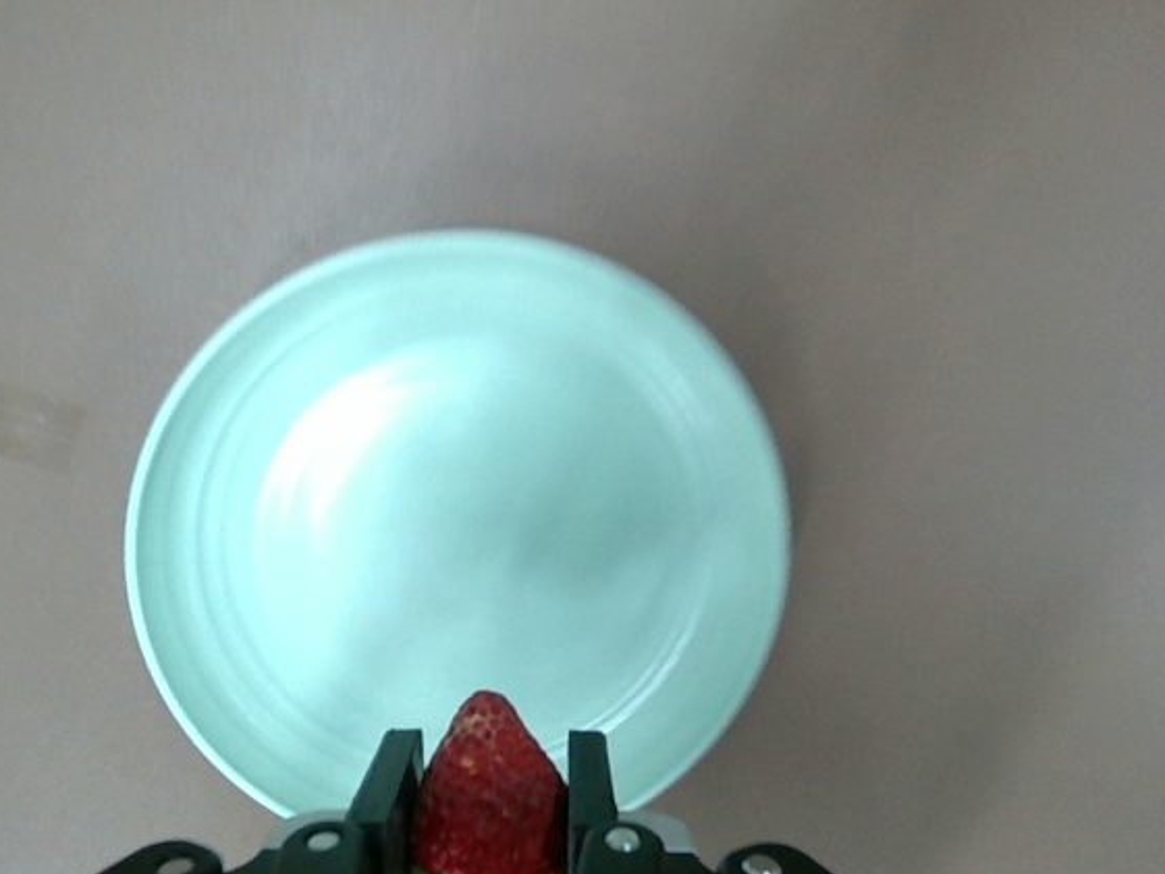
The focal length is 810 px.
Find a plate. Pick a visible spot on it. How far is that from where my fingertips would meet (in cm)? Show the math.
Where the fingertips would meet: pixel (491, 778), depth ≈ 16.4 cm
Plate: pixel (225, 588), depth ≈ 25.3 cm
Ahead = object depth - fingertip depth = 25.3 - 16.4 = 8.9 cm
Right of the fingertips ≈ -8.9 cm
Down from the fingertips ≈ -2.6 cm
Straight-line distance = √(ahead² + right² + down²) = √(8.9² + (-8.9)² + (-2.6)²) = 12.9 cm
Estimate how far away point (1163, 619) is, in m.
0.29
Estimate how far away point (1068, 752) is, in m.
0.30
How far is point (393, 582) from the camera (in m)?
0.26
